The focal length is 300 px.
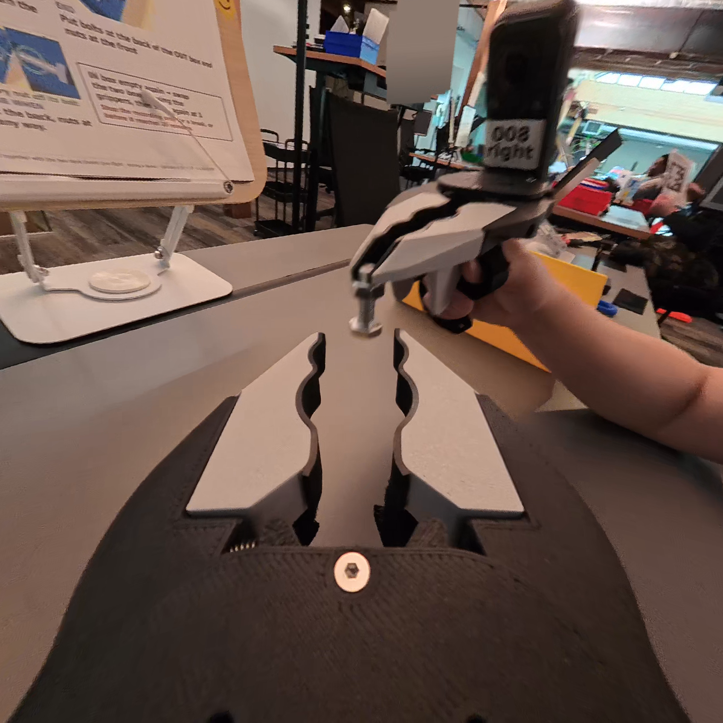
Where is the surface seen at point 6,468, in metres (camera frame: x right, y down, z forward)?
(-0.236, 0.071, 0.202)

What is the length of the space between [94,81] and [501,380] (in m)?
0.496

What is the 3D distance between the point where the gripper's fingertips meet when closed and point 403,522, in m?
0.154

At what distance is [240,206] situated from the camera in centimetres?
282.9

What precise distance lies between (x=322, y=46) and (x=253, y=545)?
2817 millimetres

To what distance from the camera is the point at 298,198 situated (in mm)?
1957

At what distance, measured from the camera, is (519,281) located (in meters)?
0.223

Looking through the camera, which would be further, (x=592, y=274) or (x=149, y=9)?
(x=592, y=274)

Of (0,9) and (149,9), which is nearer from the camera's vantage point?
(0,9)

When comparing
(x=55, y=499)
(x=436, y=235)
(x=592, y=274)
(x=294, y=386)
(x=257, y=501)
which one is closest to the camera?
(x=257, y=501)

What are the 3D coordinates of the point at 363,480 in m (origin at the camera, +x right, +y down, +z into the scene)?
(0.002, 0.096, 0.244)

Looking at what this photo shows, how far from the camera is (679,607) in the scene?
21.5 cm

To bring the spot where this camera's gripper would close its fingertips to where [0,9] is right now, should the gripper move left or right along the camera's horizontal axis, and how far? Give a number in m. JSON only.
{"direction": "left", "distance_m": 0.247}

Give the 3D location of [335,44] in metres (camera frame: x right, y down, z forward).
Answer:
(-0.160, -1.967, 1.883)

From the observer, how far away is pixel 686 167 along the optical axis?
1.455 meters

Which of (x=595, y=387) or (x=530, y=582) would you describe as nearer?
(x=530, y=582)

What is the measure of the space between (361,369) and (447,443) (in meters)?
0.278

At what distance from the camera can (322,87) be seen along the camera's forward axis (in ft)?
6.885

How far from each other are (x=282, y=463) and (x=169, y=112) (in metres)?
0.384

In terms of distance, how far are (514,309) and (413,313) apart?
24.7 cm

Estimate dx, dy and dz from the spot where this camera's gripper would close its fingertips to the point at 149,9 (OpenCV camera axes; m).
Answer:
(-0.187, -0.296, 0.115)

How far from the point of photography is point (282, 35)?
4.124 m

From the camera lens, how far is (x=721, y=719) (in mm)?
172

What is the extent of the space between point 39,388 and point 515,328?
0.421m

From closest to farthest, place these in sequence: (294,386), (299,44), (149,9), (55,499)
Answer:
(294,386), (55,499), (149,9), (299,44)

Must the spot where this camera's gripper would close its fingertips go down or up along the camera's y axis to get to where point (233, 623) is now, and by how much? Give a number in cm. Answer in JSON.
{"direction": "down", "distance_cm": 5.3}

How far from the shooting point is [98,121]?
255 mm
